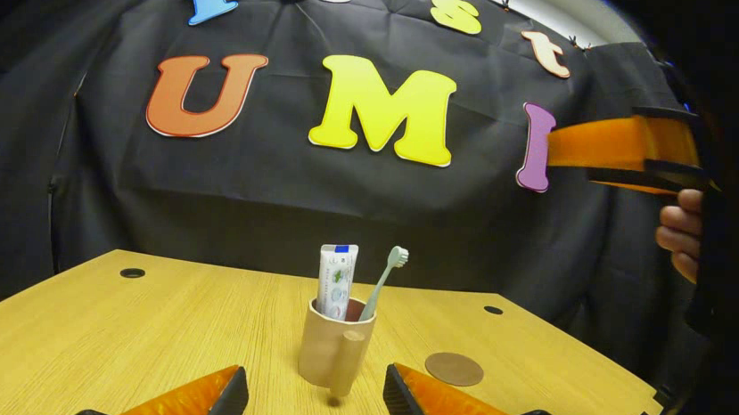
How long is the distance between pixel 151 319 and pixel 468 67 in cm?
96.7

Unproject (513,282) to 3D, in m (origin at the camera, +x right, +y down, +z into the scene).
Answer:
(0.444, 0.232, 0.760)

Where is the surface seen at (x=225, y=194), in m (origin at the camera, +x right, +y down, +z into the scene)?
(-0.301, -0.041, 0.548)

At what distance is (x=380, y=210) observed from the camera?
2.067ft

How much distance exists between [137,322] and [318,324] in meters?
0.254

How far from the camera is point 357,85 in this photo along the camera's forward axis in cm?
62.0

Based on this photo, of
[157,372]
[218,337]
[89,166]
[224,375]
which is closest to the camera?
[224,375]

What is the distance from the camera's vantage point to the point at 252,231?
566 millimetres

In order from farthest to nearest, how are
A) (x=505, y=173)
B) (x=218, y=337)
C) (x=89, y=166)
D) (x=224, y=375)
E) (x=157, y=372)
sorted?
(x=505, y=173) → (x=89, y=166) → (x=218, y=337) → (x=157, y=372) → (x=224, y=375)

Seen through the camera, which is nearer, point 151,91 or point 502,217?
point 151,91

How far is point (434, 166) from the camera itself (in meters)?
0.668

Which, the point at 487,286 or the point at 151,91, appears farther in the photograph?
the point at 487,286

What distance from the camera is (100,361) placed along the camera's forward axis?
0.148m

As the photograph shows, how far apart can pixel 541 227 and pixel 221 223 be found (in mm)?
863

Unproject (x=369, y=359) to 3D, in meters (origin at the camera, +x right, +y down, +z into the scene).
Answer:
(0.007, 0.214, 0.312)

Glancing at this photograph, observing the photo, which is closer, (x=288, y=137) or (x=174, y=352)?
(x=174, y=352)

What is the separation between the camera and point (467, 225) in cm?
70.0

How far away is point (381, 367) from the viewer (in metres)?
0.297

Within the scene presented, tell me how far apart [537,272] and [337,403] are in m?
0.756

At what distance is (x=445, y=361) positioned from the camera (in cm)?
33.3

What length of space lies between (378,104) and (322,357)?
595mm

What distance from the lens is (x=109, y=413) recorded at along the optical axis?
92mm

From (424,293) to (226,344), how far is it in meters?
0.472
